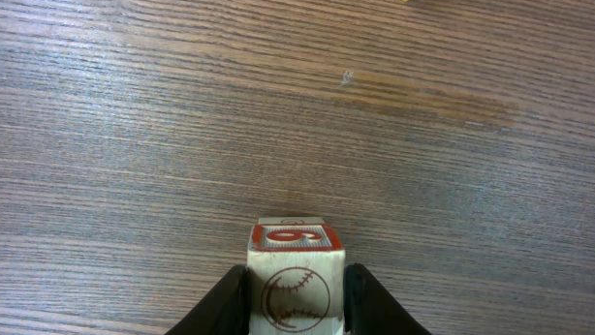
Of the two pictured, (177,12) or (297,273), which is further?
(177,12)

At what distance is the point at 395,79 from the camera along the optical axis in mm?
148

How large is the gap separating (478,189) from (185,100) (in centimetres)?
14.8

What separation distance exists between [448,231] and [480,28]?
0.100 meters

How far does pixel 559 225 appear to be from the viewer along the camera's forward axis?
6.40 inches

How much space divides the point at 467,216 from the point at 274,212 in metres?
0.098

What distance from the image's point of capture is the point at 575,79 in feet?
0.509

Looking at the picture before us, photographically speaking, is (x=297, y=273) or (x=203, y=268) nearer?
(x=297, y=273)

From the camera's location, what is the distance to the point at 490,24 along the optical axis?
14.9 cm

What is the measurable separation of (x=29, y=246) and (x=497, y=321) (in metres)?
0.236

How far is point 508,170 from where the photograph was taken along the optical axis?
0.157 meters

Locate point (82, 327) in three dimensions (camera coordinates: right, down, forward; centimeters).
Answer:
(-10.3, 7.7, 14.9)

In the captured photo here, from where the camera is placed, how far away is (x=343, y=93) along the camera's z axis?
0.147 m

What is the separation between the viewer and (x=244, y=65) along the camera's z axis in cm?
14.3

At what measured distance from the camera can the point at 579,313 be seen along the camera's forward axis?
16.9 cm

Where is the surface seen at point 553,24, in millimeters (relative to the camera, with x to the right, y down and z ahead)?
(125, -70, 151)

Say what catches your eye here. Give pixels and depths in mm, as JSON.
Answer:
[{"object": "red-topped block", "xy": [295, 292], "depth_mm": 92}]
